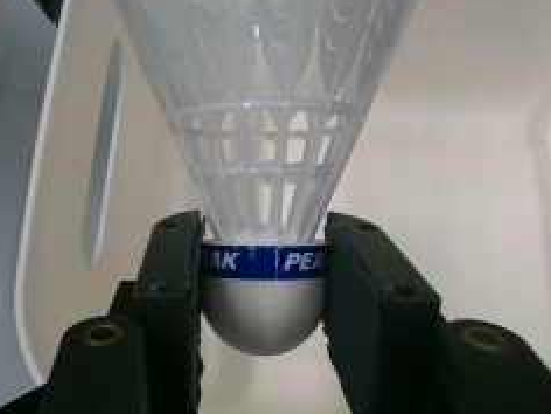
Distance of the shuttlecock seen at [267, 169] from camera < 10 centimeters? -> Yes.
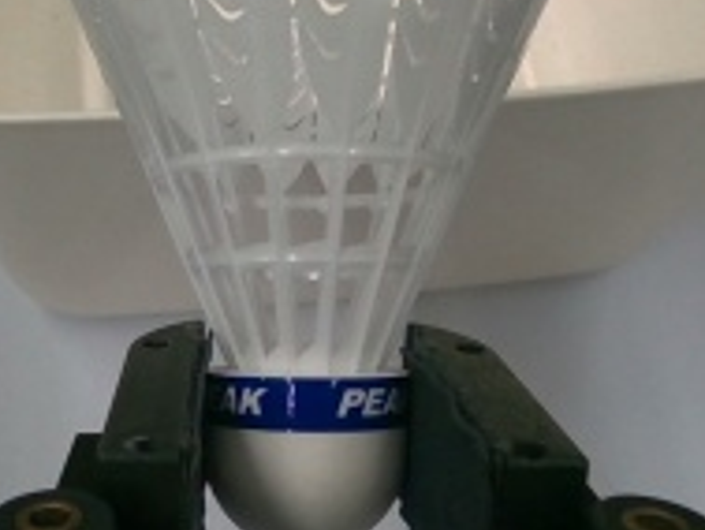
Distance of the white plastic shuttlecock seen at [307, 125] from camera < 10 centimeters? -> Yes.
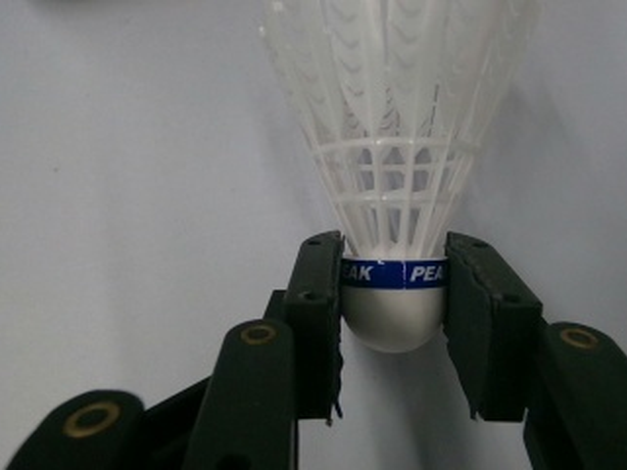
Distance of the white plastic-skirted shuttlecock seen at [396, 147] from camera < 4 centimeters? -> No.
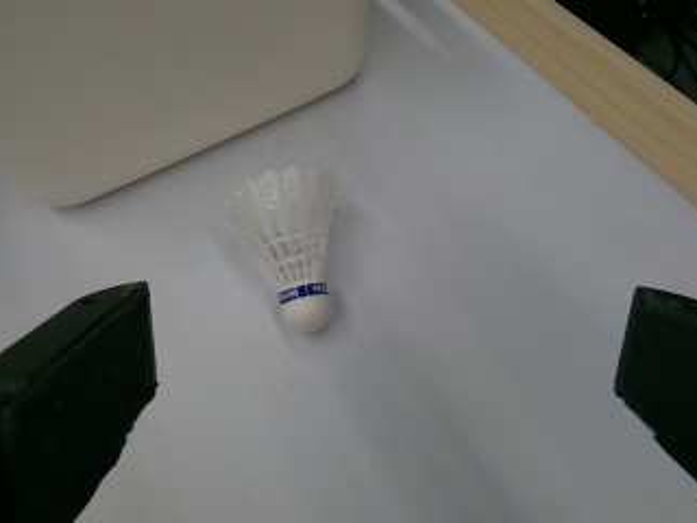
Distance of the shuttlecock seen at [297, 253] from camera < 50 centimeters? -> Yes.
